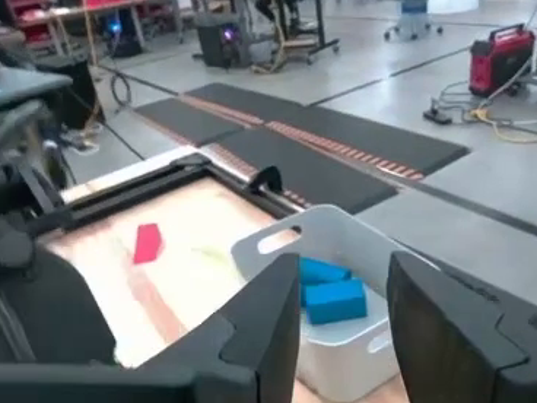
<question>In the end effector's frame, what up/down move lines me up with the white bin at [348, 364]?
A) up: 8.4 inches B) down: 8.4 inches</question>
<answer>B</answer>
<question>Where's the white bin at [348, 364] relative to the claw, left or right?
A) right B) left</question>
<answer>A</answer>
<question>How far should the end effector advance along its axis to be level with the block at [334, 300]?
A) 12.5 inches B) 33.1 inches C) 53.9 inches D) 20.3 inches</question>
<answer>A</answer>
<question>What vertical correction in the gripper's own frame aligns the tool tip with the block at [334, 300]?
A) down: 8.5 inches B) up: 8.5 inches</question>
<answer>A</answer>
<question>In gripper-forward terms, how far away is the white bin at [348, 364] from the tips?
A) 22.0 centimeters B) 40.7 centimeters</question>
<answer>A</answer>
